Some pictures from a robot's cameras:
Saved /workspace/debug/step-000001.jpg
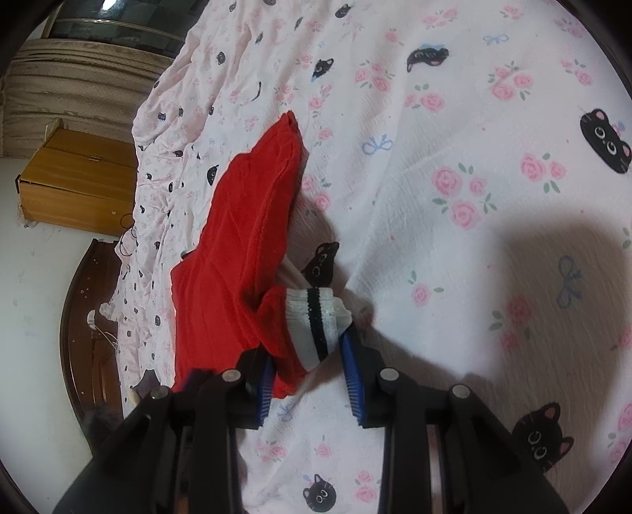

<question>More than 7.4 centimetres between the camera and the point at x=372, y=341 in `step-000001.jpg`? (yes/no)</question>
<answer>Yes</answer>
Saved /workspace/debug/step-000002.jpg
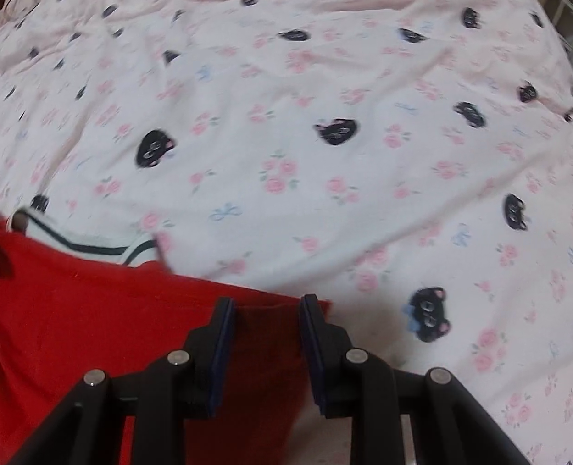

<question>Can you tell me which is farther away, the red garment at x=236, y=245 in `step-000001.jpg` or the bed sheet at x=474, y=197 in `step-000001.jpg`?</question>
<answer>The red garment</answer>
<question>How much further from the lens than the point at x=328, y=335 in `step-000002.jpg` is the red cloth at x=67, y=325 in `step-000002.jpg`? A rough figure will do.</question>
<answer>2 centimetres</answer>
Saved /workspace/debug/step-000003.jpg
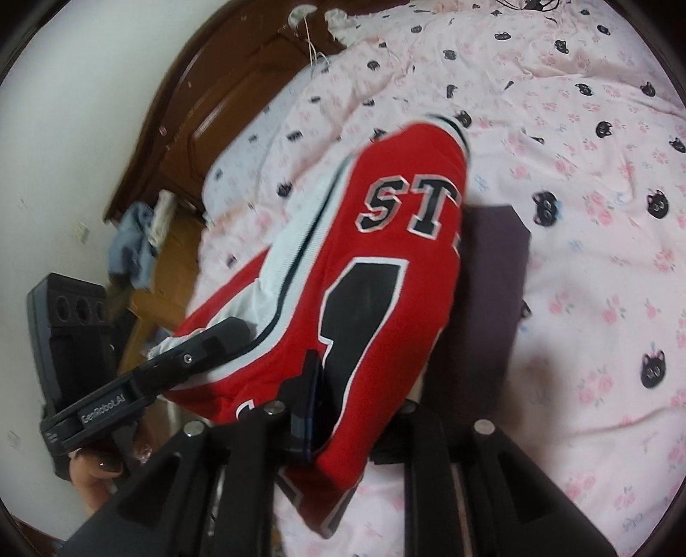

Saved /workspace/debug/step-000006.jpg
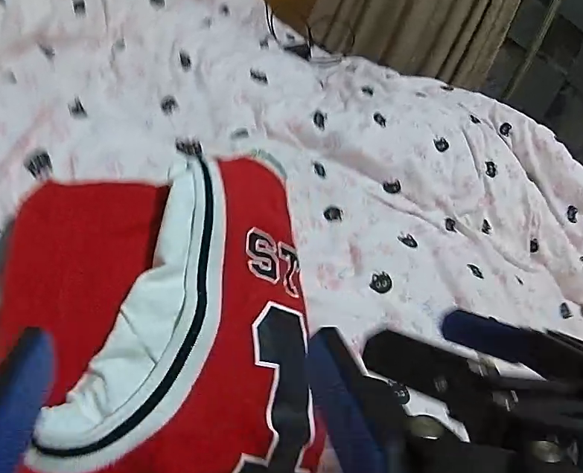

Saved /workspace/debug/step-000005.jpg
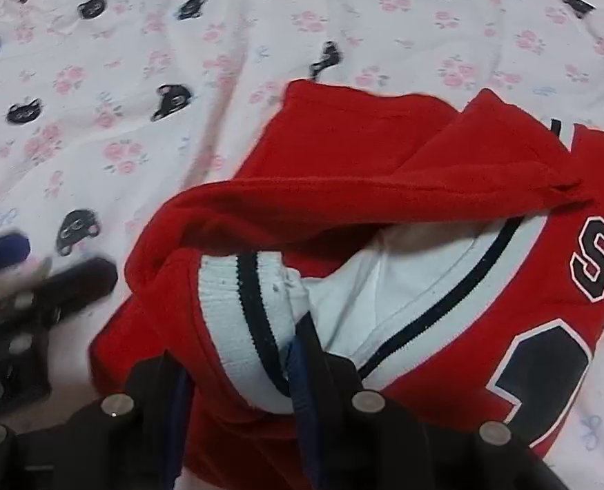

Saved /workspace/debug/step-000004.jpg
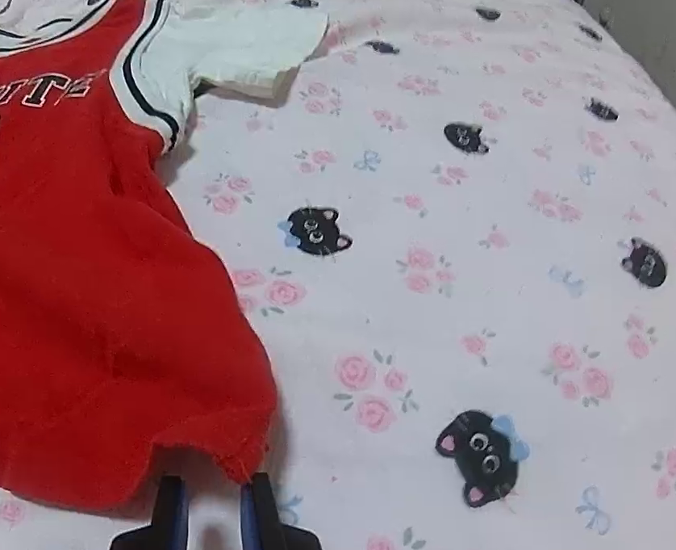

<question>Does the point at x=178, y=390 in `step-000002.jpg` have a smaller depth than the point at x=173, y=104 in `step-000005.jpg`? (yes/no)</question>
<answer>Yes</answer>
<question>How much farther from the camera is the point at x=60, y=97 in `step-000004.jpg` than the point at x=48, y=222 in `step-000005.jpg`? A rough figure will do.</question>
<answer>5 centimetres</answer>
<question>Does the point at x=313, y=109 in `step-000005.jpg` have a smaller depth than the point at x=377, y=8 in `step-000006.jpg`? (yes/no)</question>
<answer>Yes</answer>
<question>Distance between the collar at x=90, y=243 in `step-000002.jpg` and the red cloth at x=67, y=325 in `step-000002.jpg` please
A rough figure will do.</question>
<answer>6 centimetres</answer>
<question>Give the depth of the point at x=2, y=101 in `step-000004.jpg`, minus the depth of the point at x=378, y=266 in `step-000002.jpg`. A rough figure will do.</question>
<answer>12 centimetres</answer>
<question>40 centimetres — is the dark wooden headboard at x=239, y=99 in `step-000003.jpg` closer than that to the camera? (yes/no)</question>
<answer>No</answer>
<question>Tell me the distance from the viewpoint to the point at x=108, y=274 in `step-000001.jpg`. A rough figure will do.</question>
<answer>127 centimetres</answer>
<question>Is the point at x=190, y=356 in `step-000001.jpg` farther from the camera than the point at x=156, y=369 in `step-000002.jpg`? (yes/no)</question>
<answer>Yes</answer>
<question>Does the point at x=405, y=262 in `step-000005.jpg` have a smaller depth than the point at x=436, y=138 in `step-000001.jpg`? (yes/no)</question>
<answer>No</answer>
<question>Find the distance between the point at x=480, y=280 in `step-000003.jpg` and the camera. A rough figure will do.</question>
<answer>14 centimetres</answer>
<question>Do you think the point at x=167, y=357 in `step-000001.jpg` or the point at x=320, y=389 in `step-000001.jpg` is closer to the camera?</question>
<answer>The point at x=320, y=389 in `step-000001.jpg`</answer>
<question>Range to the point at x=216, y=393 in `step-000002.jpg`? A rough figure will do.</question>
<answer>7 centimetres</answer>
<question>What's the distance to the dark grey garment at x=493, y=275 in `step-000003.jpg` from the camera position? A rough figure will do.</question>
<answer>14 centimetres</answer>
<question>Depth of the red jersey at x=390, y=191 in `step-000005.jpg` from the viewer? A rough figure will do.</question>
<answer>12 centimetres</answer>
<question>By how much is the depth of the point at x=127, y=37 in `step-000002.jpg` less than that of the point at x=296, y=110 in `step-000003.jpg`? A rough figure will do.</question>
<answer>19 centimetres</answer>
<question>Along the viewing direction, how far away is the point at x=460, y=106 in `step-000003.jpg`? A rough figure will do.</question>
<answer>28 centimetres</answer>
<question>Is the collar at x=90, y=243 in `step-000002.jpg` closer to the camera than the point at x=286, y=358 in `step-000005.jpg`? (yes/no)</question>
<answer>No</answer>
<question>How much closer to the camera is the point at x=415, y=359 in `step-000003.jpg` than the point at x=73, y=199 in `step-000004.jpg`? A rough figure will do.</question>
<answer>13 centimetres</answer>
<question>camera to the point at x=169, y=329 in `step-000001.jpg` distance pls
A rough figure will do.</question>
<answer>43 centimetres</answer>
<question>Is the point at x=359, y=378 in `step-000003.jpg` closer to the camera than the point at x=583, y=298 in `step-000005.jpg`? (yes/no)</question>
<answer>Yes</answer>
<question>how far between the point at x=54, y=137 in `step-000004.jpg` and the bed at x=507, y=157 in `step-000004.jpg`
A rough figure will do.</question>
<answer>26 centimetres</answer>
